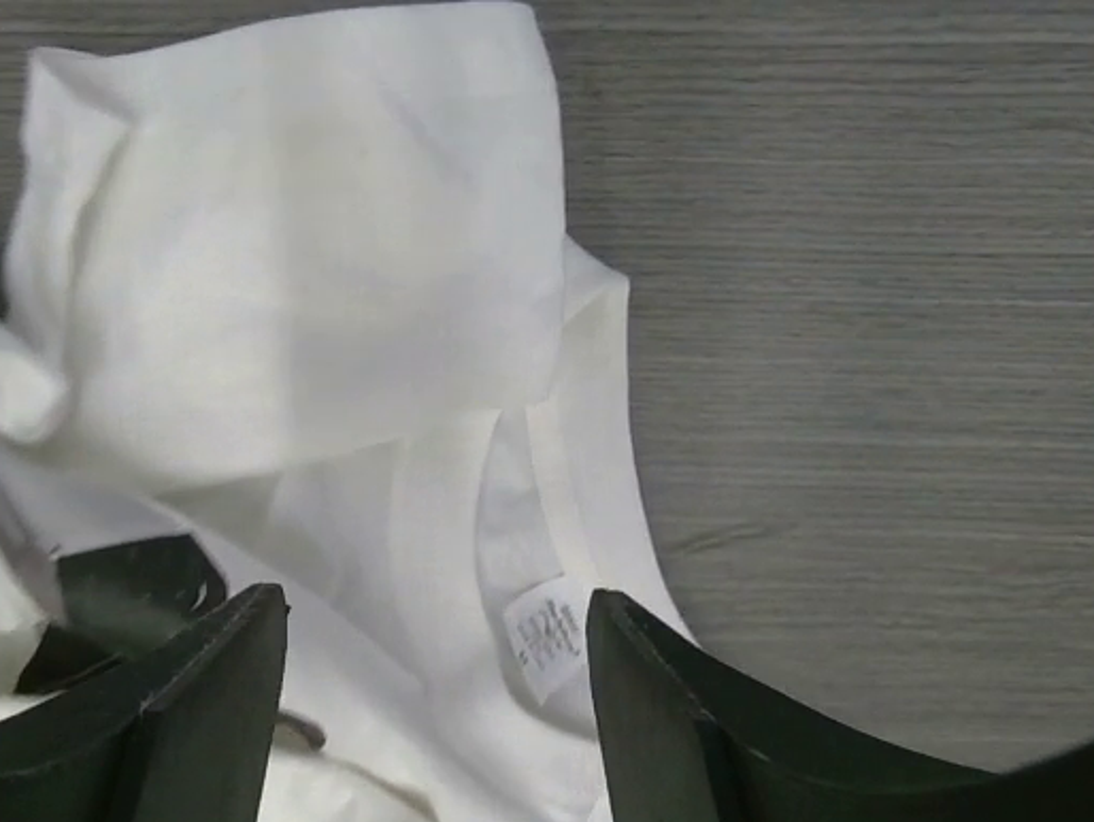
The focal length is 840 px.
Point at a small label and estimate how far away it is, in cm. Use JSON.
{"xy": [545, 622], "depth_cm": 25.7}
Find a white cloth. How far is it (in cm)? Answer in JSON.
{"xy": [309, 299], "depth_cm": 21.6}
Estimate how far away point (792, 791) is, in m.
0.063
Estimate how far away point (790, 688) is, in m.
0.261
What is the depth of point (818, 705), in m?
0.263
